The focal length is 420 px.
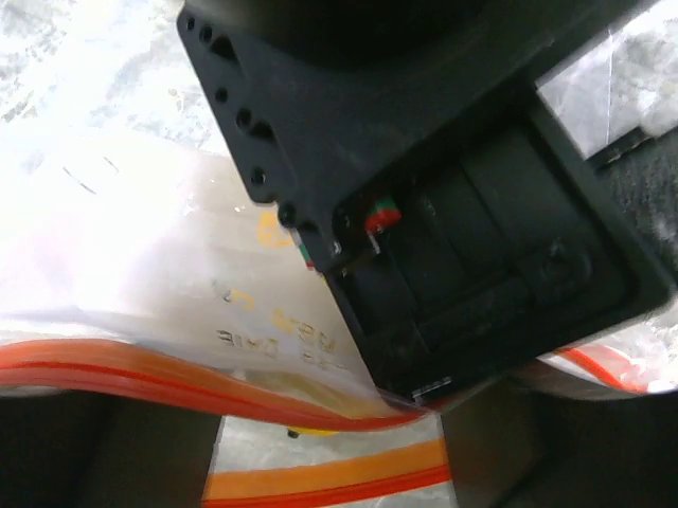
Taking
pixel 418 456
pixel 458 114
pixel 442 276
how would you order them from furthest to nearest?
1. pixel 418 456
2. pixel 442 276
3. pixel 458 114

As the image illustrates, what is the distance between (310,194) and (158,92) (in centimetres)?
15.1

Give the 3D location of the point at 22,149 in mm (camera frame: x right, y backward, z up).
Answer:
(-142, -180, 45)

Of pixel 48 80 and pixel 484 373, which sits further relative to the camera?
pixel 48 80

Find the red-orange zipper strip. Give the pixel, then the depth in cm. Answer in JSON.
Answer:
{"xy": [159, 377], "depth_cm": 8.3}

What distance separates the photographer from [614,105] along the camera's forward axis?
176 millimetres

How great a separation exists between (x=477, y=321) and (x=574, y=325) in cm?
1.4

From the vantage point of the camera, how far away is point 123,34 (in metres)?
0.182

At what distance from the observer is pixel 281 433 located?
173mm

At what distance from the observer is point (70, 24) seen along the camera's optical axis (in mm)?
182

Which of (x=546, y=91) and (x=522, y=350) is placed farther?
(x=546, y=91)

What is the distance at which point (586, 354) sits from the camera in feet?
0.559

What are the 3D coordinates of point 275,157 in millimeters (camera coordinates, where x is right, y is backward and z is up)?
(-13, -75, 17)

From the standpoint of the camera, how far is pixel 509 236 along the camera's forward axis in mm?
65

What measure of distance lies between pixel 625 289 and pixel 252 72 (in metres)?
0.066

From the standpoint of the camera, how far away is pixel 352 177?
6.1 centimetres

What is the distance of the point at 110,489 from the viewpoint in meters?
0.071

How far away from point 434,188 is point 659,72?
0.561ft
